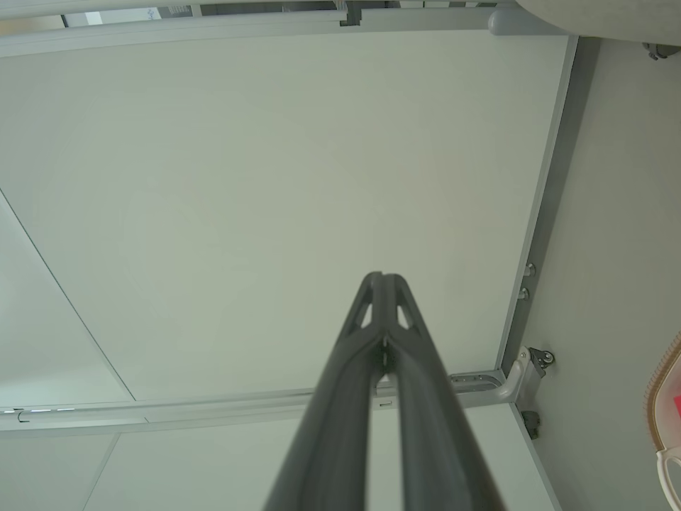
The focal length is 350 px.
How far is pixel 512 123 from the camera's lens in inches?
28.66

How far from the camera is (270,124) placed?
75.2 centimetres

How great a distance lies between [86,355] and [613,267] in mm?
1446

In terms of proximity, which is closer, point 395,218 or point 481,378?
point 395,218

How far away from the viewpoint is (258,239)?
889 mm

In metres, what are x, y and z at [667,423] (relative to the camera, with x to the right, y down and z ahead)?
(0.430, 0.220, 0.382)

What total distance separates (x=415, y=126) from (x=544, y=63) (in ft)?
0.92

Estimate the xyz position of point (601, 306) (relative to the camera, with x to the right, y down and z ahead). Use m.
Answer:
(0.583, 0.110, 0.701)

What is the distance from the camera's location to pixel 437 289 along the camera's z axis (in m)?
0.96

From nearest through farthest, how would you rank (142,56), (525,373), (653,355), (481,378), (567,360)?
1. (653,355)
2. (142,56)
3. (567,360)
4. (525,373)
5. (481,378)

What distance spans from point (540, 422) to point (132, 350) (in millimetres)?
1303

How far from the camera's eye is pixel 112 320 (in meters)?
1.03

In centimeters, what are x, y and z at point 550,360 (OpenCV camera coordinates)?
(59.6, 29.6, 89.8)

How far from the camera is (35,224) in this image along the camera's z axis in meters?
0.87

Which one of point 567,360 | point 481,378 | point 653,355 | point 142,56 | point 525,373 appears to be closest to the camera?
point 653,355

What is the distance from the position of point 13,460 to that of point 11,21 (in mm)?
1239

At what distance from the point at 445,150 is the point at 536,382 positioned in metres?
0.76

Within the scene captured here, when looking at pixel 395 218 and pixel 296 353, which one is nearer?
pixel 395 218

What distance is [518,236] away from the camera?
86.9cm

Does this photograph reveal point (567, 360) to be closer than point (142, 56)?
No

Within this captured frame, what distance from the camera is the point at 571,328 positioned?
2.692 feet

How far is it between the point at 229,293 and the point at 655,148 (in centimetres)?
99.4

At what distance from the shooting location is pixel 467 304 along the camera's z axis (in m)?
0.99
